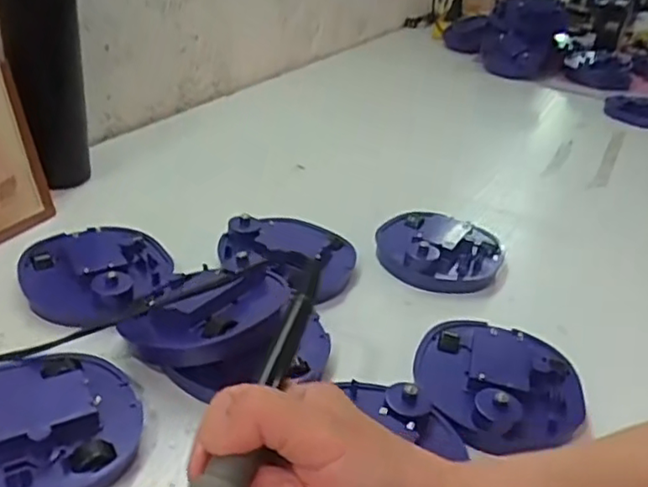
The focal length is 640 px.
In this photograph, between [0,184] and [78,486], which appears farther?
[0,184]

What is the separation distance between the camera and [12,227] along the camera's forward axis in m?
0.53

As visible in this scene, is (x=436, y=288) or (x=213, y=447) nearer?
(x=213, y=447)

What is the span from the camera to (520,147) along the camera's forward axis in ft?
3.24

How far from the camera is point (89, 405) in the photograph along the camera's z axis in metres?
0.34

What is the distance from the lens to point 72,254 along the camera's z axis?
46.3 cm

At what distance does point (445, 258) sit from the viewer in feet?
1.74

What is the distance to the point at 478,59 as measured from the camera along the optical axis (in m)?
1.19

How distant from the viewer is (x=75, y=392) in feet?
1.14

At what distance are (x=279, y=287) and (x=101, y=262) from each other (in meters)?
0.13

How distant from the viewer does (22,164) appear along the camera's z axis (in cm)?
52.6

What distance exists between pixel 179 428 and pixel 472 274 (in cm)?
28.1

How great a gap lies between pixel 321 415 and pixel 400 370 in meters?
0.19

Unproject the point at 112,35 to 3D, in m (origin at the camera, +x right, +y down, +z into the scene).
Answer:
(-0.226, -0.222, 0.679)

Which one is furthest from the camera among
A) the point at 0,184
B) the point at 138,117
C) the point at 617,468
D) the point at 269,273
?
the point at 138,117

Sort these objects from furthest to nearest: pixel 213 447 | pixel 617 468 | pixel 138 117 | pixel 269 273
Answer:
pixel 138 117
pixel 269 273
pixel 617 468
pixel 213 447

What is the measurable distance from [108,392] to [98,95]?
423mm

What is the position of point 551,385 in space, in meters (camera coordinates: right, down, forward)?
(0.145, 0.090, 0.408)

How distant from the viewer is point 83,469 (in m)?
0.32

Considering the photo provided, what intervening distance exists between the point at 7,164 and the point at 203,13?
36.8 centimetres

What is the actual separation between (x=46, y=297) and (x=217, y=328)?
0.469 feet

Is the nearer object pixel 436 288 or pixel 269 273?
pixel 269 273

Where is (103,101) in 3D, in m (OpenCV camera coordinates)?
(-0.239, -0.154, 0.689)
